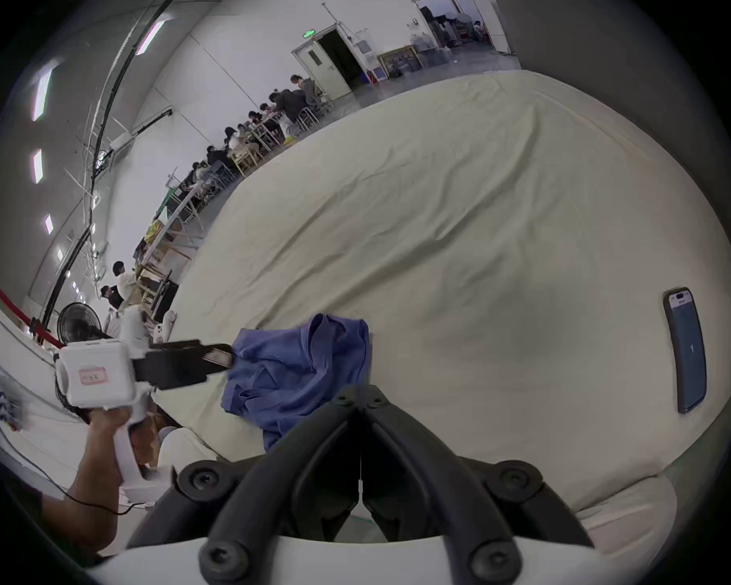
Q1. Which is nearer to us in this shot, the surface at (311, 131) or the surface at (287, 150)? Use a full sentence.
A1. Of the two, the surface at (311, 131) and the surface at (287, 150), the one nearest the camera is the surface at (287, 150).

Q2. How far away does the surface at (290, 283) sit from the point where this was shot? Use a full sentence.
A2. Relative to the camera, the surface at (290, 283) sits at a depth of 41.5 centimetres.

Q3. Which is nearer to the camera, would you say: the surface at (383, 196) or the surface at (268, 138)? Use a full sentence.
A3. Comparing the surface at (383, 196) with the surface at (268, 138), the nearer to the camera is the surface at (383, 196).

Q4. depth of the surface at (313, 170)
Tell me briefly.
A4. The surface at (313, 170) is at a depth of 69.2 centimetres.

